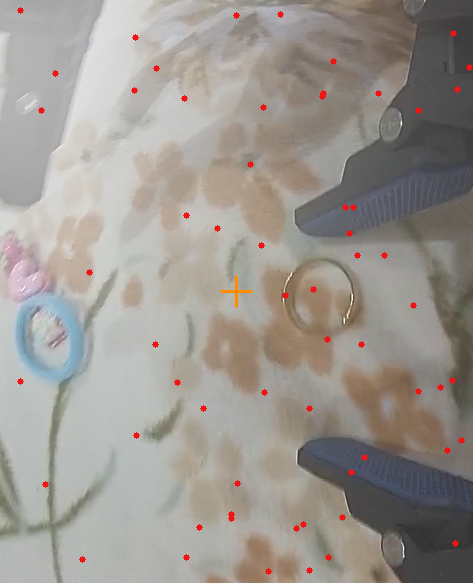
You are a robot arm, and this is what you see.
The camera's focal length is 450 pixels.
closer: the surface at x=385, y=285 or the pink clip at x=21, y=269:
the surface at x=385, y=285
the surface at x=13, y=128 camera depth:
4.3 inches
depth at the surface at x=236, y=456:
5.2 inches
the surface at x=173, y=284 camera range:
6.2 inches
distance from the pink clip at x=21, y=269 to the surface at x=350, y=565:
6.9 inches
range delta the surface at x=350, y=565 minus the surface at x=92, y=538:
-1.2 inches
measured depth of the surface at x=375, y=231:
5.1 inches
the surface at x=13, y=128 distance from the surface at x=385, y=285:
4.6 inches
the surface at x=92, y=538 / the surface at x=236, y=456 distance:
2.7 inches
